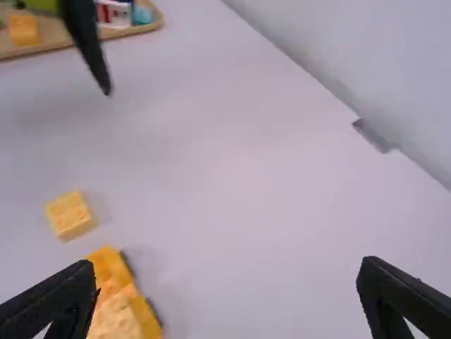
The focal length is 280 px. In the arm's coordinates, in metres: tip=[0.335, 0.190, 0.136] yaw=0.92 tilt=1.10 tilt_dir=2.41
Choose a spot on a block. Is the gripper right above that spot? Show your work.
Block: at (71, 219)
Spot straight below the gripper: (197, 335)
Gap right in the picture ≈ -0.123 m
Gap up in the picture ≈ 0.089 m
Picture right, in the arm's axes = (cos(yaw), sin(yaw)) = (cos(0.92), sin(0.92)) = (0.606, 0.796)
Picture up, in the arm's axes = (-sin(yaw), cos(yaw)) = (-0.796, 0.606)
Move = gap right × picture right + gap up × picture up = -0.123 × (0.606, 0.796) + 0.089 × (-0.796, 0.606) = (-0.145, -0.044) m
New position = tip + move = (0.335, 0.190) + (-0.145, -0.044) = (0.190, 0.146) m
Length of the move = √((-0.145)² + (-0.044)²) = 0.152 m
Lined up (within 0.02 m)? 0.152 ≥ 0.02, so no
